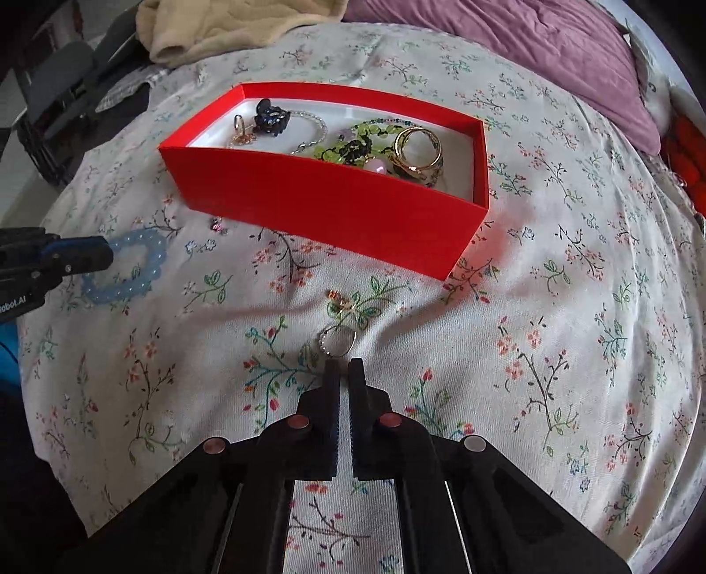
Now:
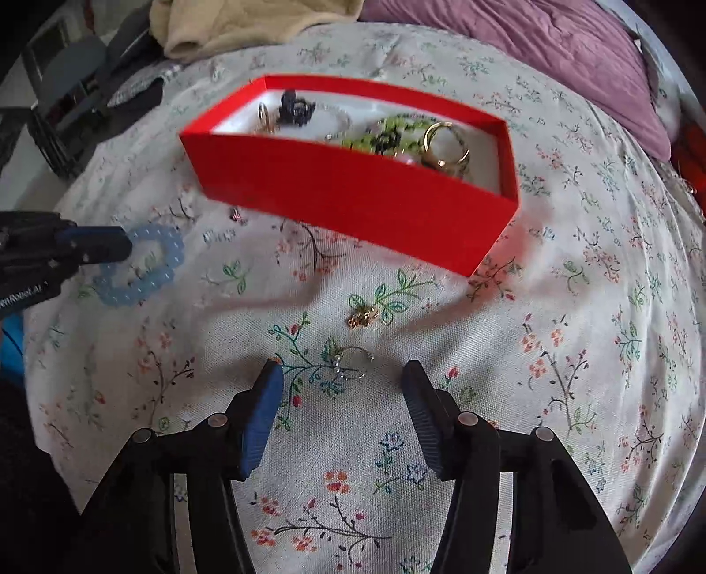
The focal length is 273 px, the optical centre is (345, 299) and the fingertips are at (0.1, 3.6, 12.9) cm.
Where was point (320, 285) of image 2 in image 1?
[295, 296]
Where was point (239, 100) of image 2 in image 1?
[217, 110]
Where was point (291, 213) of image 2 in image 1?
[269, 223]
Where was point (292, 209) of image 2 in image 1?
[270, 218]
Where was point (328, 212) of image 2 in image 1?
[304, 221]
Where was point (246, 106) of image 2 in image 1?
[225, 115]
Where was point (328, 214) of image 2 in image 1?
[303, 223]
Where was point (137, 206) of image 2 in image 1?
[122, 217]
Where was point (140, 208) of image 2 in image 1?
[125, 219]
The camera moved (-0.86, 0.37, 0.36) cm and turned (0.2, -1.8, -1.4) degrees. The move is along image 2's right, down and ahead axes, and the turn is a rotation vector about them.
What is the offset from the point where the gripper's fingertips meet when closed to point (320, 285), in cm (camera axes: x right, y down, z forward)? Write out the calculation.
Match in image 1: (295, 296)
Lens distortion: small
With the camera's turn undone = (295, 296) rotated by (-0.2, 1.8, 1.4) degrees = (304, 296)
Disparity in x = 304 - 320 = -16 px
Pixels from centre = 304 - 345 = -41 px
Depth = (focal length · move right - pixels from centre · move ahead) / disparity = (273 · (-0.86) - (-41) · 0.36) / (-16) = (-234.78 - (-14.76)) / (-16) = -220.02 / (-16) = 13.8 cm
Right of the camera = (x - centre x) · depth / focal length = (320 - 345) · 13.8 / 273 = -1.3 cm
Down from the camera = (y - centre y) · depth / focal length = (285 - 299) · 13.8 / 273 = -0.7 cm
Offset = (right, down, depth) - fingertips = (-1.3, -0.7, 13.8) - (0.1, 3.6, 12.9) = (-1.4, -4.3, 0.9) cm
Would closing now pinch that exact spot? no
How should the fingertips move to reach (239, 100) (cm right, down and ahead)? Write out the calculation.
Match in image 1: (217, 110)
Lens distortion: too large to triangulate
Depth ≈ 14.2 cm
Right of the camera ≈ -7.5 cm
Down from the camera ≈ -14.0 cm
Offset = (right, down, depth) - fingertips = (-7.5, -14.0, 14.2) - (0.1, 3.6, 12.9) = (-7.6, -17.6, 1.3) cm
Would closing now pinch that exact spot? no
